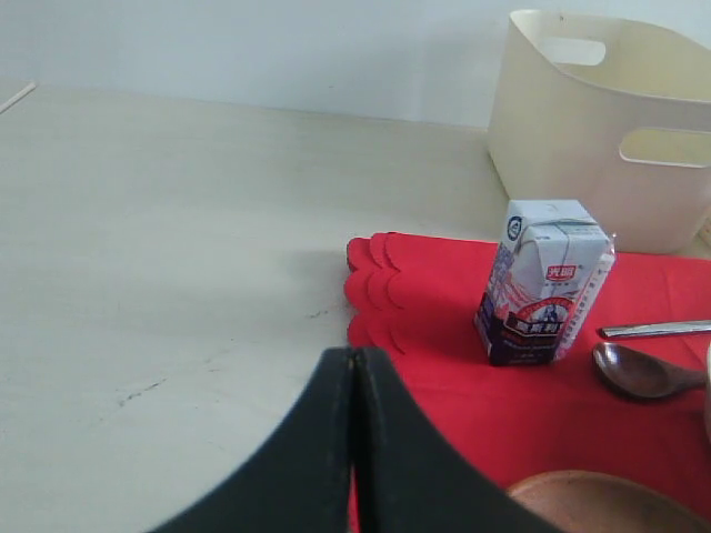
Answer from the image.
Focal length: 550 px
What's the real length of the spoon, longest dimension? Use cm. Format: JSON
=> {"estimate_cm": 6}
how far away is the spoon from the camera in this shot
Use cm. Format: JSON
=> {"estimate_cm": 35}
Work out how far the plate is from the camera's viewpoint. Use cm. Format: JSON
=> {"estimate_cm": 28}
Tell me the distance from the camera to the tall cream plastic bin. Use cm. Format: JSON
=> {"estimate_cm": 40}
